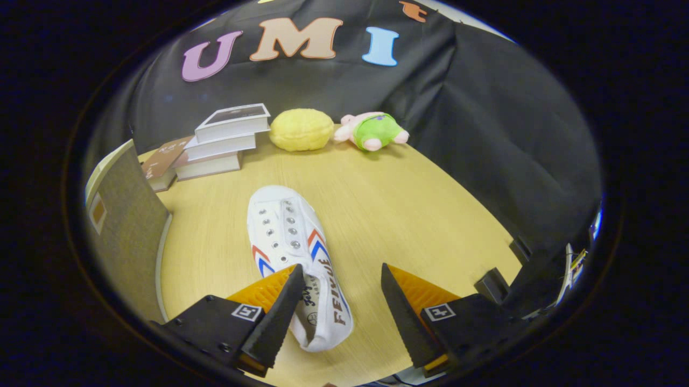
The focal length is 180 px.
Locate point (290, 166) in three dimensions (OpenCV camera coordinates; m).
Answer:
(-0.118, -0.080, 0.349)

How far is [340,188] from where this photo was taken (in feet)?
1.034

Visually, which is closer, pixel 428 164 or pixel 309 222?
pixel 309 222

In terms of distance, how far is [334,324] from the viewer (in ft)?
0.311

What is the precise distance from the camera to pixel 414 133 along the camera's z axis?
84.4 centimetres

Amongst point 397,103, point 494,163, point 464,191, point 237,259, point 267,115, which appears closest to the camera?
point 237,259

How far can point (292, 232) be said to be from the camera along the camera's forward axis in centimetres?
17.2

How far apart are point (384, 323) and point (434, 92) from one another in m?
1.016

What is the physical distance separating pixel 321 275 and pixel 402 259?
0.428 feet

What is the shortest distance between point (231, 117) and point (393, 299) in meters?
0.457

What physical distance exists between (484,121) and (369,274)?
85.7cm

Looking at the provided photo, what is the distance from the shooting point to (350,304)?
0.164 metres

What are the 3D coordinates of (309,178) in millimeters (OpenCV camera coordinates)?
(-71, -48, 328)

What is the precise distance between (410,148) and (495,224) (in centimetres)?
36.9

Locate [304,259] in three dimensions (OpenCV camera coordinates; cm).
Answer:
(-3.8, 6.1, 14.8)

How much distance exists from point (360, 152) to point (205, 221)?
38.5cm

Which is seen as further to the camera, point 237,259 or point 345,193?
point 345,193

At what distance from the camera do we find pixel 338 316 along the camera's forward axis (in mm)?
105

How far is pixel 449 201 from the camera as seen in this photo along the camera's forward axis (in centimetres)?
33.4

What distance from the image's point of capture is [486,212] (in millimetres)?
331

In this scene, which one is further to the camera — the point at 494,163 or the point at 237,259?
the point at 494,163

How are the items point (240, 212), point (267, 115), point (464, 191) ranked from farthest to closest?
point (464, 191)
point (267, 115)
point (240, 212)

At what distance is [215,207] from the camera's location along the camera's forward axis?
234 millimetres
